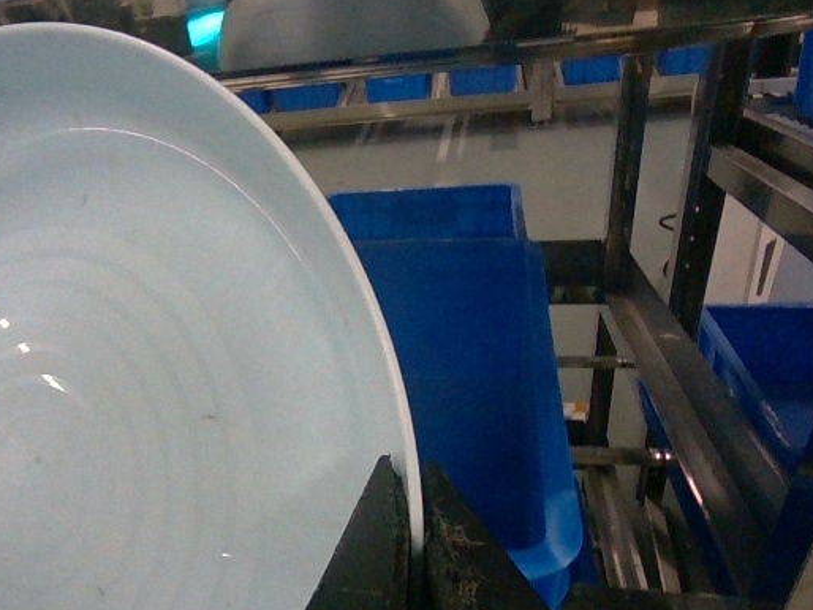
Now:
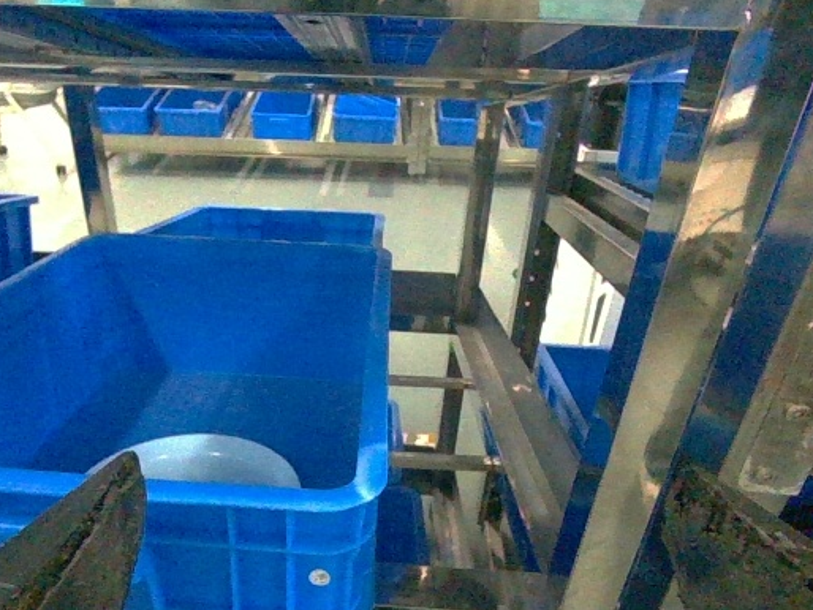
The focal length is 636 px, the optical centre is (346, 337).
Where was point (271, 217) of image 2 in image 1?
[399, 198]
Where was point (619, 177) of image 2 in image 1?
[797, 112]
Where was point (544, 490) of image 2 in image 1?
[730, 489]
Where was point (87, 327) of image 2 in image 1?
hidden
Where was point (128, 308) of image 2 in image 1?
hidden
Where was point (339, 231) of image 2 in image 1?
[472, 205]
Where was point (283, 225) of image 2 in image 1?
[413, 205]
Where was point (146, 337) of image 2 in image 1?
hidden
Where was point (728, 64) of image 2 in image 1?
out of view
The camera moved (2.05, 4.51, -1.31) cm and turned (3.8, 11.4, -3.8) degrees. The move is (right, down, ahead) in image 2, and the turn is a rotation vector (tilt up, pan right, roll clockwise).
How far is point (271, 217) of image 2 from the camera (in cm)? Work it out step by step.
Same point in image 1: (399, 198)
Lens distortion: small
Corrected for the turn = (399, 198) rotated by (-3.8, -11.4, 3.8) degrees = (280, 241)
Shift in y = 241 − 217 = 24 px
Pixels from centre = 241 − 337 = -96 px
Depth = (focal length × move down − pixels from centre × move ahead) ÷ shift = (636 × 4.51 − (-96) × (-1.31)) ÷ 24 = (2868.36 − 125.76) ÷ 24 = 2742.6 ÷ 24 = 114.3 cm
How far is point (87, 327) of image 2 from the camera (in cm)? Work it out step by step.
Same point in image 1: hidden, so can't triangulate
Estimated depth ≈ 66.5 cm
